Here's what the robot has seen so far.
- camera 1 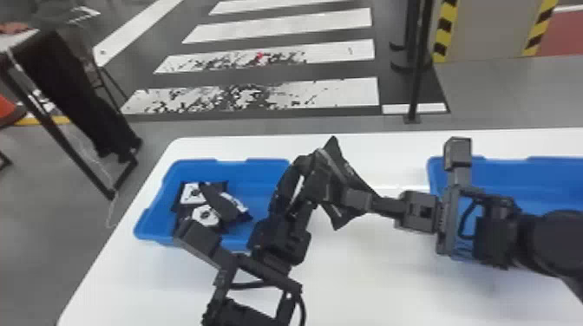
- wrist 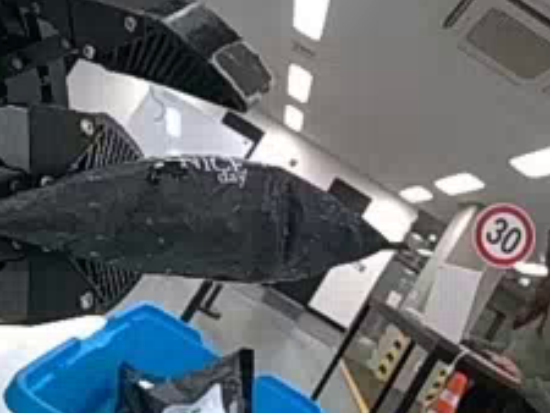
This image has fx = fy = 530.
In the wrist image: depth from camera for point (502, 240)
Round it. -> It's roughly 373 cm from the lens.
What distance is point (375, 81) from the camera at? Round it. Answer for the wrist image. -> Somewhere near 454 cm.
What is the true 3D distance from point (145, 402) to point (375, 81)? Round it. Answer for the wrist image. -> Just about 443 cm.
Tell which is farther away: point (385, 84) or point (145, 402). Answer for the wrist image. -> Point (385, 84) lies farther out.
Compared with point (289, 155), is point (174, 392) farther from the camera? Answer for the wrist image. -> No.
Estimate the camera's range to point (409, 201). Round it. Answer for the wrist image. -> 701 cm, roughly.
